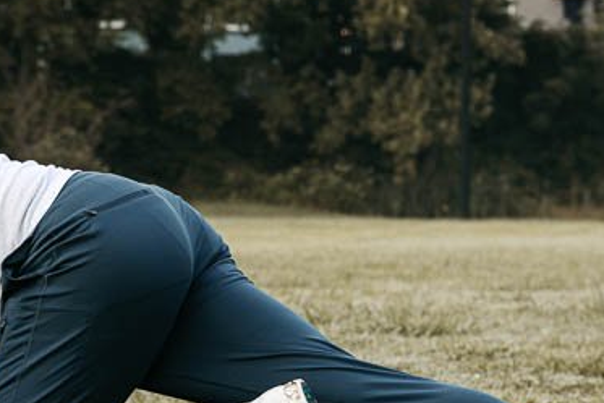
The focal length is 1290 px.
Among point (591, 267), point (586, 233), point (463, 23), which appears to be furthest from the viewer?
point (463, 23)

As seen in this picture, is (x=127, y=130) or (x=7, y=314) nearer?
(x=7, y=314)

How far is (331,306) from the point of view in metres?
8.71

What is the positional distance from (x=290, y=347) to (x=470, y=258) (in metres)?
11.6

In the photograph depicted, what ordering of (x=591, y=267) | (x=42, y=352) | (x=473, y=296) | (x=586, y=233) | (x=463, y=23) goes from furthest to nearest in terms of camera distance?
(x=463, y=23), (x=586, y=233), (x=591, y=267), (x=473, y=296), (x=42, y=352)

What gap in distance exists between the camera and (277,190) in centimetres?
3246

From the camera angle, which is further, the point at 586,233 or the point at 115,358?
the point at 586,233

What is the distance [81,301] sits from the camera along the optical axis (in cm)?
275

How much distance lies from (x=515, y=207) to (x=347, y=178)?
4.17m

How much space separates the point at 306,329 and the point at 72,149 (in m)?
26.9

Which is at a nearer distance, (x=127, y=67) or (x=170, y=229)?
(x=170, y=229)

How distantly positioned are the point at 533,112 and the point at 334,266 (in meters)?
23.4

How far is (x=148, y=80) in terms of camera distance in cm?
3316

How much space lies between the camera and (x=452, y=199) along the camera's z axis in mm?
32222

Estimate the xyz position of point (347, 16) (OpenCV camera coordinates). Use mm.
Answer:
(1135, -4700, 33576)

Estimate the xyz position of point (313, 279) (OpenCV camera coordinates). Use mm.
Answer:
(95, 659, 10975)

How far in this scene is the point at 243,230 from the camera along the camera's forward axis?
20.9m

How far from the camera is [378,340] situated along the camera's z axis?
7.25 metres

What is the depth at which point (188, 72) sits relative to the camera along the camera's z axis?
32.6 metres

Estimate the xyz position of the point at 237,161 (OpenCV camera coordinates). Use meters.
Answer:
(-1.67, -1.04, 33.42)

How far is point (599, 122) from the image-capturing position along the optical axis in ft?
116

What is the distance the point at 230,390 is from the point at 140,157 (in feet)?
99.1

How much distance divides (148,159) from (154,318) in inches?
1195
